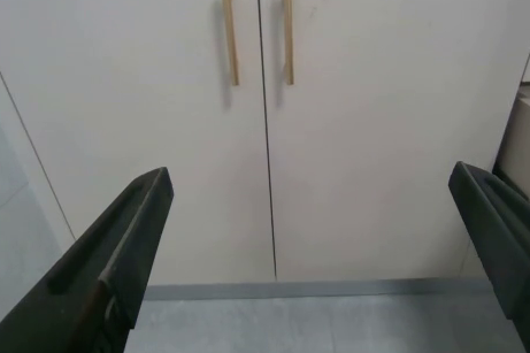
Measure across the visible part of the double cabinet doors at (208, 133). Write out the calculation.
True size ≈ 78.9 cm
Edge pixels: (28, 133), (501, 133)
Size in pixels = 501 − 28 = 473 px
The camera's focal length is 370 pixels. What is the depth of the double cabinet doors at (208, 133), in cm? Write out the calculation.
Depth = focal length × true size ÷ size in pixels = 370 × 78.9 ÷ 473 = 61.7 cm
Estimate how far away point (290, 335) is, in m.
0.857
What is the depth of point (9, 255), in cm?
61.3
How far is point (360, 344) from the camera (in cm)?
83.8
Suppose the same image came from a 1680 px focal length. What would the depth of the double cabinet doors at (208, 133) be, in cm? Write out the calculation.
Depth = focal length × true size ÷ size in pixels = 1680 × 78.9 ÷ 473 = 280.2 cm
